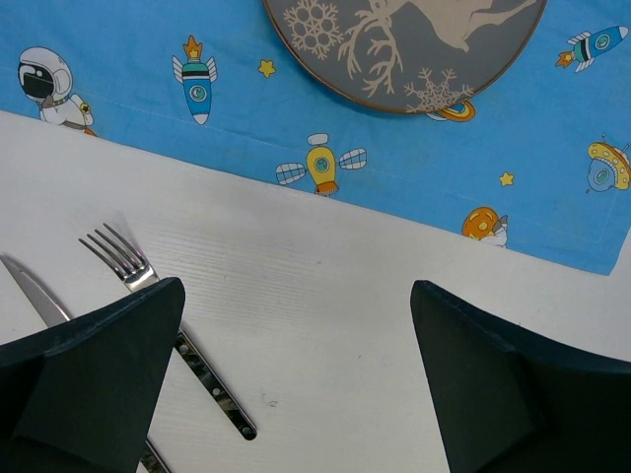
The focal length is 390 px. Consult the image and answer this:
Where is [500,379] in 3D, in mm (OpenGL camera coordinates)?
(40, -29, -80)

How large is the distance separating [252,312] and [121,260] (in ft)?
0.351

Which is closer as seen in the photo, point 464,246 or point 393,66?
point 393,66

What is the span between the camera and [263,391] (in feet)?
1.072

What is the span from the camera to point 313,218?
0.991ft

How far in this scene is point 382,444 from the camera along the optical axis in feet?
1.165

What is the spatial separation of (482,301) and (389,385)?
0.366 ft

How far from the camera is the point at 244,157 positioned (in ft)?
0.933

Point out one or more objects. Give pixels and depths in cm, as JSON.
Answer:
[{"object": "plate", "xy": [404, 49], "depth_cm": 27.7}]

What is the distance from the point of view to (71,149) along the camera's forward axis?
0.876ft

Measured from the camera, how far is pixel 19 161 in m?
0.264

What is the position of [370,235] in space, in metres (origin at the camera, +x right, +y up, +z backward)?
(0.047, 0.006, -0.312)

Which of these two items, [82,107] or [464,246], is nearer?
[82,107]

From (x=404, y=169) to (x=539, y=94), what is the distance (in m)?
0.127

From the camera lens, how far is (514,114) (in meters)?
0.308

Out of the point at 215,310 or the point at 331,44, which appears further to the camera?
the point at 215,310

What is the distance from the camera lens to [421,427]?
357mm
